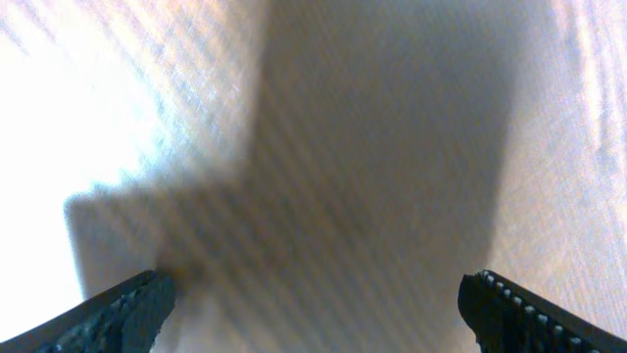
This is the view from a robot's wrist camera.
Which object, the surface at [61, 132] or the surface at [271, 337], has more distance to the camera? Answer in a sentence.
Comparing the surface at [61, 132] with the surface at [271, 337], the object at greater depth is the surface at [271, 337].
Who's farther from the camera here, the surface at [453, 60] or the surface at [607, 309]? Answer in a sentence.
Ranking the surface at [453, 60] and the surface at [607, 309] by depth, the farther comes out as the surface at [607, 309].
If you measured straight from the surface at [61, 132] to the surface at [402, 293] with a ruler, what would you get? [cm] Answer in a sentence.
The direct distance between the surface at [61, 132] and the surface at [402, 293] works out to 12.4cm.
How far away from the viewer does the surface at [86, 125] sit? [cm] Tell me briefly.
The surface at [86, 125] sits 8.0cm from the camera.
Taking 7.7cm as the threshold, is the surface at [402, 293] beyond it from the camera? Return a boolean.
true
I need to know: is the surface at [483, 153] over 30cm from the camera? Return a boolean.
false
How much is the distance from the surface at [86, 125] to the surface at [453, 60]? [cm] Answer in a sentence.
A straight line from the surface at [86, 125] to the surface at [453, 60] would be 11.7cm long.
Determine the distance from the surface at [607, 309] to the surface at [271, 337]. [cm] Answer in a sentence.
The straight-line distance between the surface at [607, 309] and the surface at [271, 337] is 19.9cm.
